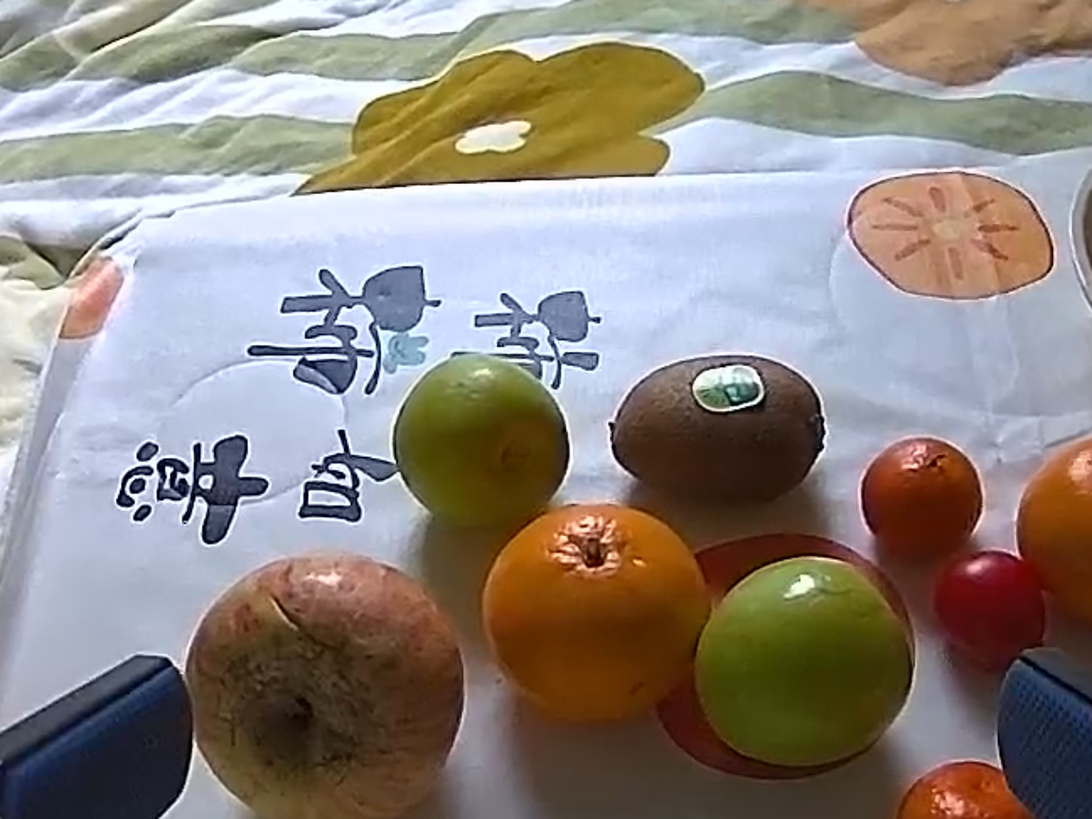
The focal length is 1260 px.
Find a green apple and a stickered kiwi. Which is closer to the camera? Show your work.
Green apple: pixel (802, 663), depth ≈ 30.5 cm
Stickered kiwi: pixel (718, 430), depth ≈ 37.5 cm
Compare the depths: 30.5 < 37.5
Answer: green apple
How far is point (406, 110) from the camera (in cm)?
92.9
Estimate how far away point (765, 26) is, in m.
0.947
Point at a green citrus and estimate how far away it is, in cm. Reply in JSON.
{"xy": [482, 438], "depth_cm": 37.0}
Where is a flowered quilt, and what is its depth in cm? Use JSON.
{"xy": [449, 5], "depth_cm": 103.4}
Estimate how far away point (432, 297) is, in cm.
47.7
